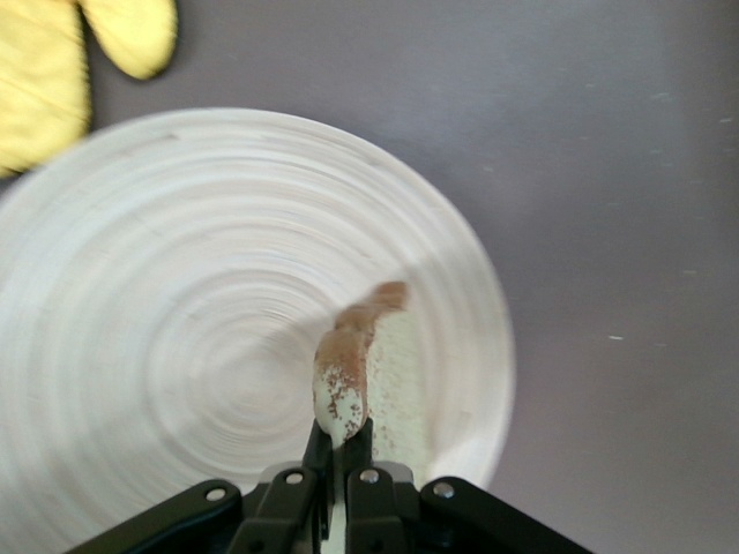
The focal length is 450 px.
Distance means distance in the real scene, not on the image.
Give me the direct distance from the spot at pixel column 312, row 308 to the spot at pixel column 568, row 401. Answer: 7.9 in
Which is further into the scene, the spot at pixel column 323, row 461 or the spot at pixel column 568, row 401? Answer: the spot at pixel column 568, row 401
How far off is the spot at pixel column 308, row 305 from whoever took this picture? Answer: 10.6 in
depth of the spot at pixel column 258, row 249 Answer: 10.1 in
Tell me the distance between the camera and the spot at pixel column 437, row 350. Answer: 10.8 in
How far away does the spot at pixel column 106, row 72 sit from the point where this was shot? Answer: 9.8 in
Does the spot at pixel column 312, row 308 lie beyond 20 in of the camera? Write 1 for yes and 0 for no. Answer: 0
